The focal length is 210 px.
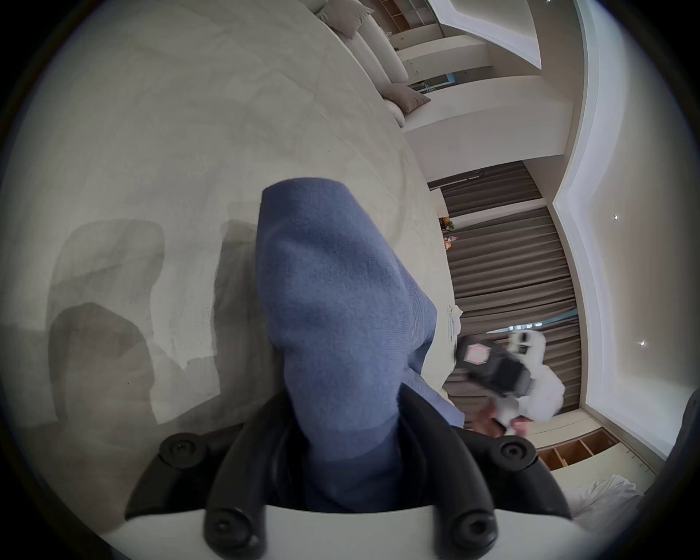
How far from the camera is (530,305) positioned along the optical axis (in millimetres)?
2289

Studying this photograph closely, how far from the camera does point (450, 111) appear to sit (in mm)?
1324

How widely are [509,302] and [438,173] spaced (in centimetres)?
211.9

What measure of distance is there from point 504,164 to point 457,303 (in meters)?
2.85

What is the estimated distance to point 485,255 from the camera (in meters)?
2.83

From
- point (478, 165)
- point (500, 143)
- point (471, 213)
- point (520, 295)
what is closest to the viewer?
point (500, 143)

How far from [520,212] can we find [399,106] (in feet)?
8.85

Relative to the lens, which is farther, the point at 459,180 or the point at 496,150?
the point at 459,180

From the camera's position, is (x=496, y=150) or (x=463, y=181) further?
(x=463, y=181)

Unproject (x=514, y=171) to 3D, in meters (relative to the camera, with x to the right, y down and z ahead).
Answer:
(3.027, -2.026, 2.671)

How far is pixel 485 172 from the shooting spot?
9.839ft

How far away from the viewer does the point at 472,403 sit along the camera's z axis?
2453 mm

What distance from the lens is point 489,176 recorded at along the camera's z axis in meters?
2.94

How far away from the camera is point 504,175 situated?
277.6 centimetres

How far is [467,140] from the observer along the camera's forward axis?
4.974 ft

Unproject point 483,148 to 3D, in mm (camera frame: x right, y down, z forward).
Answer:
(1390, -1380, 1582)

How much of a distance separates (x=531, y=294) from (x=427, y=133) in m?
2.65

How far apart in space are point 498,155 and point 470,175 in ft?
5.58

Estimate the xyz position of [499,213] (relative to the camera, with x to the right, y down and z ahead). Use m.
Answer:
(2.465, -1.118, 2.725)

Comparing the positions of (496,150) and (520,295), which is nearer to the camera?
(496,150)

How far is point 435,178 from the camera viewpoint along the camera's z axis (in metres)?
2.12

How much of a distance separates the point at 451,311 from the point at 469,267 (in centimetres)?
261.1

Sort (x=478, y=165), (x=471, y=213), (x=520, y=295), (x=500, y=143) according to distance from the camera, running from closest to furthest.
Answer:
(x=500, y=143) < (x=478, y=165) < (x=520, y=295) < (x=471, y=213)
